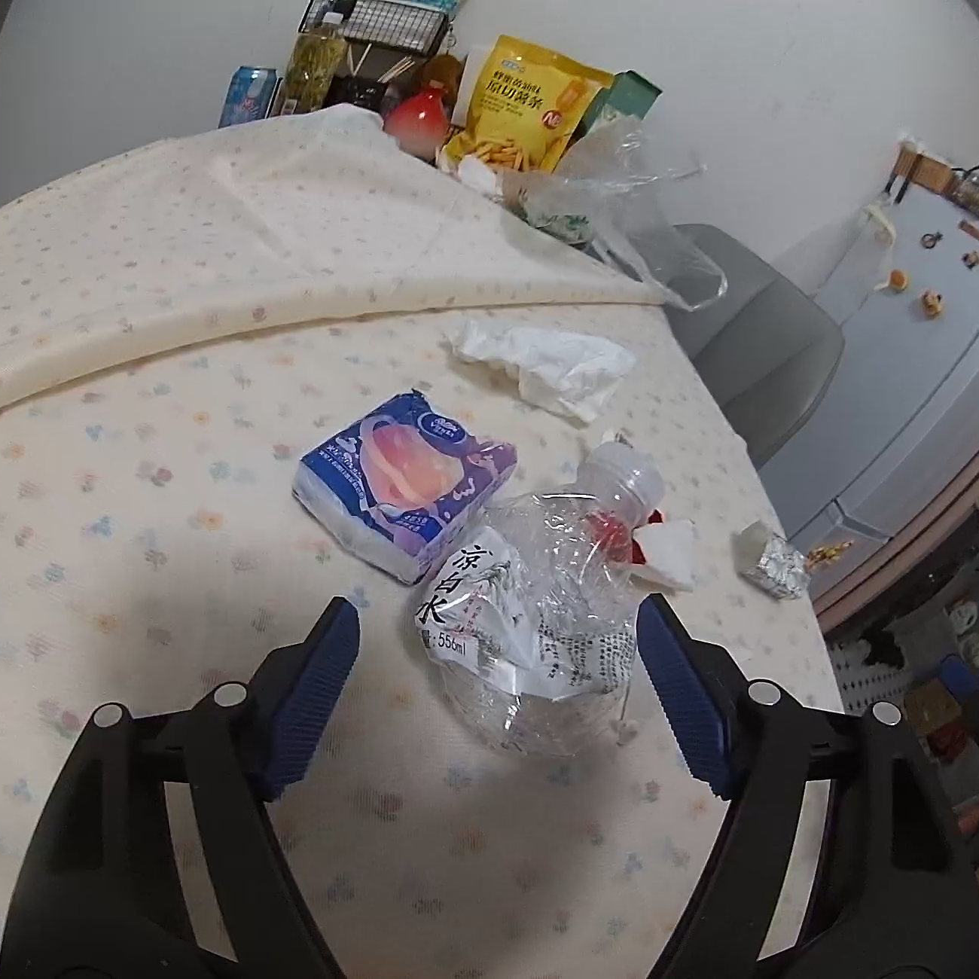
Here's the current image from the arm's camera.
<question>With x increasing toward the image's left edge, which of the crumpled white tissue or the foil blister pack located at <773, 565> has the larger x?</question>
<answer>the crumpled white tissue</answer>
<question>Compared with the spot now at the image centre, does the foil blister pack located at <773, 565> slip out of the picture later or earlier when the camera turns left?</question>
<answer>earlier</answer>
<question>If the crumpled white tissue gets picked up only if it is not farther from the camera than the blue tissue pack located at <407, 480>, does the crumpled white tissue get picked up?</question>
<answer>no</answer>
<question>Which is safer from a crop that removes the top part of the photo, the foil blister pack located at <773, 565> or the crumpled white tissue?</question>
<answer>the foil blister pack</answer>
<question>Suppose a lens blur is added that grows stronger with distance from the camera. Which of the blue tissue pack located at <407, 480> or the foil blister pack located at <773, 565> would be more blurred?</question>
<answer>the foil blister pack</answer>
